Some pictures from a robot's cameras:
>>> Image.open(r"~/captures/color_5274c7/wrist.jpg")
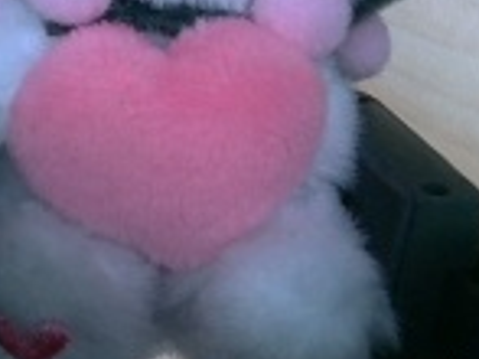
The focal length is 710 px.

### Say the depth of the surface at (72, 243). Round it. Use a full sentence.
The camera sees the surface at (72, 243) at a depth of 8 cm.

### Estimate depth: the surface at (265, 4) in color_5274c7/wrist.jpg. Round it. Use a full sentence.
Along the camera's viewing axis, the surface at (265, 4) in color_5274c7/wrist.jpg is 8 cm out.

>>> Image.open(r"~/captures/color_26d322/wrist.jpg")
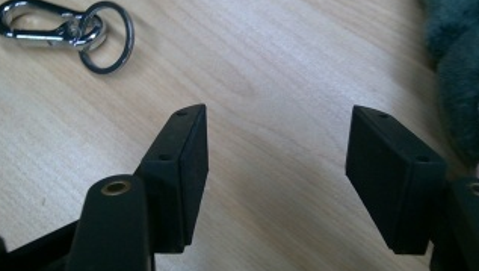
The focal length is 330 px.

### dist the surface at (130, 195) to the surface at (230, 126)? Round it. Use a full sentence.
As the crow flies, the surface at (130, 195) to the surface at (230, 126) is 7 cm.

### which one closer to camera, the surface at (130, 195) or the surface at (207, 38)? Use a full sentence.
Between the surface at (130, 195) and the surface at (207, 38), the one more in the foreground is the surface at (130, 195).

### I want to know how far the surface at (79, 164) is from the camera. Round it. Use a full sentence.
The estimated depth of the surface at (79, 164) from the camera is 13 cm.

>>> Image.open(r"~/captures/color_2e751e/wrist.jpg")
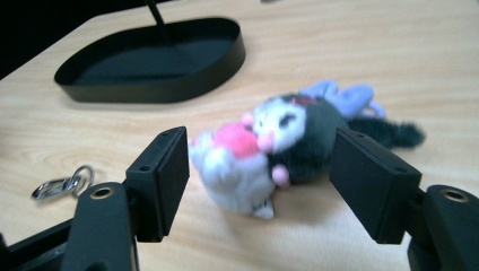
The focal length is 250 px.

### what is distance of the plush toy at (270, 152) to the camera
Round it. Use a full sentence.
The plush toy at (270, 152) has a depth from the camera of 14 cm.

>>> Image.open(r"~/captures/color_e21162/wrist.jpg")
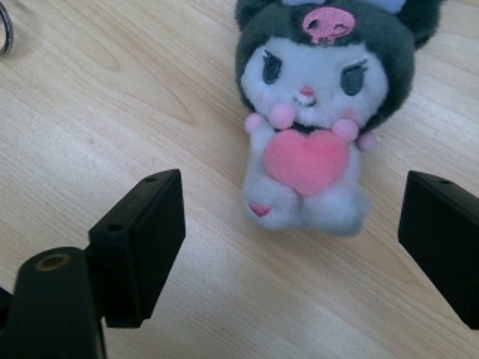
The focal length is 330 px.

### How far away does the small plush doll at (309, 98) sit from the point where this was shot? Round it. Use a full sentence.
The estimated depth of the small plush doll at (309, 98) from the camera is 12 cm.

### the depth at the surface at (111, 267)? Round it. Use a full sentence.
The image puts the surface at (111, 267) at a depth of 7 cm.

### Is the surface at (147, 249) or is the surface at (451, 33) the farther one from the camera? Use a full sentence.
As for the surface at (147, 249) and the surface at (451, 33), the farther away is the surface at (451, 33).

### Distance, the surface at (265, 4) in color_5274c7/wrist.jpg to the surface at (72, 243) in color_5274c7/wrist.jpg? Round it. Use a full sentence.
Between the surface at (265, 4) in color_5274c7/wrist.jpg and the surface at (72, 243) in color_5274c7/wrist.jpg, the distance is 3 cm.

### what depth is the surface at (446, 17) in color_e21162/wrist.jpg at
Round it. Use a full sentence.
The range from the camera to the surface at (446, 17) in color_e21162/wrist.jpg is 16 cm.

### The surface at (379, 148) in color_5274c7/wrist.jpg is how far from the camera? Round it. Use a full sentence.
Seen from the camera, the surface at (379, 148) in color_5274c7/wrist.jpg lies at a depth of 9 cm.

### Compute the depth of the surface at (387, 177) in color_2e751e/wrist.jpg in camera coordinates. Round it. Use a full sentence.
Measured from the camera, the surface at (387, 177) in color_2e751e/wrist.jpg is 7 cm away.

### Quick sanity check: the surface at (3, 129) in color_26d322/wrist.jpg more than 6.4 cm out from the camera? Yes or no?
Yes

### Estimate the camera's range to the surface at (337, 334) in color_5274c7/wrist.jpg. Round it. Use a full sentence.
The distance between the lens and the surface at (337, 334) in color_5274c7/wrist.jpg is 8 cm.

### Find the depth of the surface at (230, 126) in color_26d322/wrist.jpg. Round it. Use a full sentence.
The surface at (230, 126) in color_26d322/wrist.jpg sits 13 cm from the camera.

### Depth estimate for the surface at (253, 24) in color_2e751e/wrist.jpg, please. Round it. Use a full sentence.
The surface at (253, 24) in color_2e751e/wrist.jpg sits 37 cm from the camera.

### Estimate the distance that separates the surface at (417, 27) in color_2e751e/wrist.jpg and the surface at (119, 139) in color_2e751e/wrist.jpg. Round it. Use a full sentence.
The 3D distance between the surface at (417, 27) in color_2e751e/wrist.jpg and the surface at (119, 139) in color_2e751e/wrist.jpg comes to 34 cm.

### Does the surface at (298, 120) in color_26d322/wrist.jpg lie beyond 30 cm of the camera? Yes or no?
No

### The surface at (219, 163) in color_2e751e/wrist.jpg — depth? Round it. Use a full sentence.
Looking through the camera, the surface at (219, 163) in color_2e751e/wrist.jpg is about 13 cm away.

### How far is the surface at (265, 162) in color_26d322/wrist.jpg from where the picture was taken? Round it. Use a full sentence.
From the lens, the surface at (265, 162) in color_26d322/wrist.jpg is about 13 cm away.

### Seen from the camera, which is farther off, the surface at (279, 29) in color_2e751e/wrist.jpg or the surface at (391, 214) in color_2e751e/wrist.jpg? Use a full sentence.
Looking at the surface at (279, 29) in color_2e751e/wrist.jpg and the surface at (391, 214) in color_2e751e/wrist.jpg, the one further back is the surface at (279, 29) in color_2e751e/wrist.jpg.

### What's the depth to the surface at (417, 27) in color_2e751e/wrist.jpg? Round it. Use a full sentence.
As far as I can tell, the surface at (417, 27) in color_2e751e/wrist.jpg is 26 cm from the camera.

